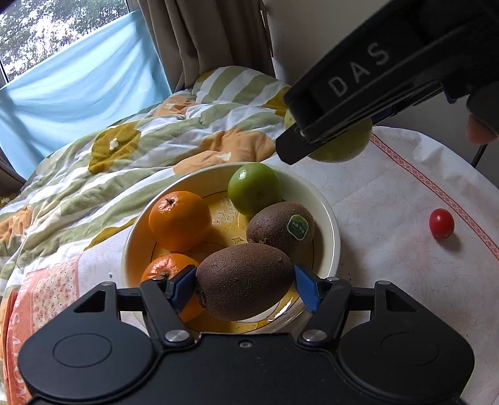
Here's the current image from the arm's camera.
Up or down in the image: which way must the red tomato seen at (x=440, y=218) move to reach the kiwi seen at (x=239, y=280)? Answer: down
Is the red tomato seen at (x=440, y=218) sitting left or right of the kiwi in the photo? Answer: right
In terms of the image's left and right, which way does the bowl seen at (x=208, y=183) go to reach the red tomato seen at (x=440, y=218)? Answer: right
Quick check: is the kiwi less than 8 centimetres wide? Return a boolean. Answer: true
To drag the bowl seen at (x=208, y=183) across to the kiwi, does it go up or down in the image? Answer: down
